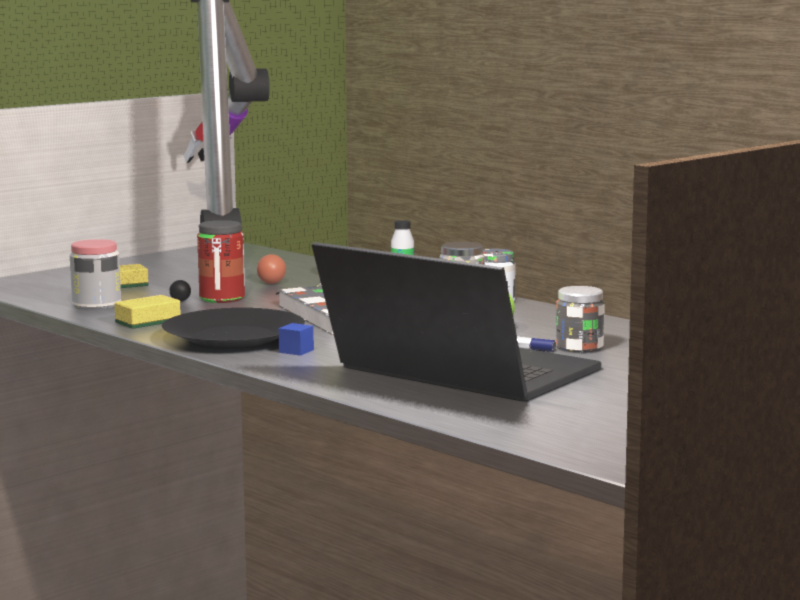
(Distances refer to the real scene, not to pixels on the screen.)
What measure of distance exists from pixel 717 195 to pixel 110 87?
4.625m

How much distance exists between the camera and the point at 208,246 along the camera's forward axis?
9.191ft

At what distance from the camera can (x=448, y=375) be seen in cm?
224.9

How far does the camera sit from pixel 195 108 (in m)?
3.334

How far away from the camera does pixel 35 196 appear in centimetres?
309.3

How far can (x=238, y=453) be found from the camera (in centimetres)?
356.6

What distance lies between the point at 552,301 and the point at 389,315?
3821mm

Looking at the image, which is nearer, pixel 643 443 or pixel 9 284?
pixel 643 443

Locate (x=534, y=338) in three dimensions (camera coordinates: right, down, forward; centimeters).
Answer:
(21.5, 6.2, 247.5)

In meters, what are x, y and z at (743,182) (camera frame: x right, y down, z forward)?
(0.414, -0.141, 1.865)

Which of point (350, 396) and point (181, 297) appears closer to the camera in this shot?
point (350, 396)

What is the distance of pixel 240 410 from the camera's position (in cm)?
355.1

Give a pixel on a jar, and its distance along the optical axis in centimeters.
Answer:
(95, 274), 276.1 centimeters

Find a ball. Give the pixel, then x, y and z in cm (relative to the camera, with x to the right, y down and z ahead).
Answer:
[271, 269], at (-24.5, -5.8, 295.8)

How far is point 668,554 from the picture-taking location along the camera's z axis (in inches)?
73.77

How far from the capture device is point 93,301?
9.091 ft

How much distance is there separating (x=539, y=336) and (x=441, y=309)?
41.3 cm

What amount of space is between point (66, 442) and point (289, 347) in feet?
3.159

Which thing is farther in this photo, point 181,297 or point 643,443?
point 181,297
